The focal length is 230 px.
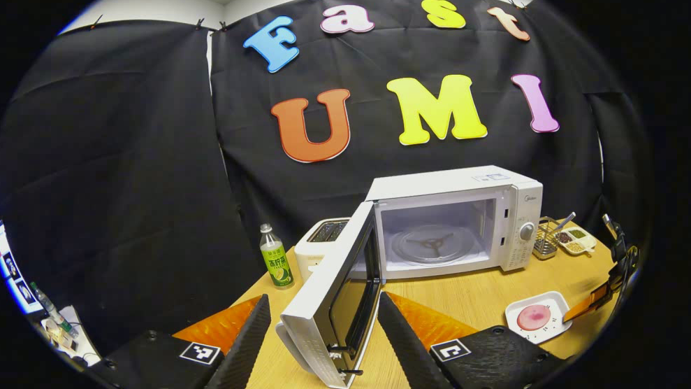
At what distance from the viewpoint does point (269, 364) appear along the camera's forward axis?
0.271 m

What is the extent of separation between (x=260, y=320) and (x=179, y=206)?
0.734m

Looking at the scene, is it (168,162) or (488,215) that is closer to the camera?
(488,215)

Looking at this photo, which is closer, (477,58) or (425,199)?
(425,199)

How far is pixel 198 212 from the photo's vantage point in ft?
2.208

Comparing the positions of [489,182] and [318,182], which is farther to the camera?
[318,182]

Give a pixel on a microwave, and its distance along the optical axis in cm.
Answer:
(453, 223), 63.1 cm

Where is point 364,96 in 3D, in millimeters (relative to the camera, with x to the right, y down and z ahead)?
(73, -403, 735)

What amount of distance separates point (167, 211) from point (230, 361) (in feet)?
2.524

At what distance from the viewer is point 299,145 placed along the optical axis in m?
0.776

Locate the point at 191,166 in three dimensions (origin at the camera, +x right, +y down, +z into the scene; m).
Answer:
(-0.544, -0.118, 0.654)

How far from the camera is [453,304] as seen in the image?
0.372m

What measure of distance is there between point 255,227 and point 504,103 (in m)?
1.141

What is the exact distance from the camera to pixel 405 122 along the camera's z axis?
738 mm

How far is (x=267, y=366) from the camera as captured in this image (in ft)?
0.862

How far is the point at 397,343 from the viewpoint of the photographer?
97 mm

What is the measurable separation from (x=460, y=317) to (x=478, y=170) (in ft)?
1.469

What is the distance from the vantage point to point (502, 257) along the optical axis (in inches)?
16.67
